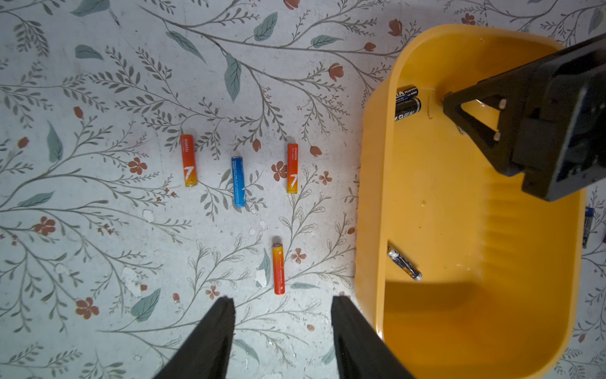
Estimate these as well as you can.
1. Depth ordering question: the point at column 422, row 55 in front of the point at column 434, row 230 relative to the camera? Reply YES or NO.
YES.
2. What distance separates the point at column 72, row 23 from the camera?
About 182 millimetres.
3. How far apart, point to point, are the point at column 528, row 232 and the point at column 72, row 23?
About 430 millimetres.
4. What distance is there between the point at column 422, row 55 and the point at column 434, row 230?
About 150 millimetres.
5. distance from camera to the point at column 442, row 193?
About 213 millimetres.
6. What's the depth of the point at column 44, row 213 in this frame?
About 185 millimetres.
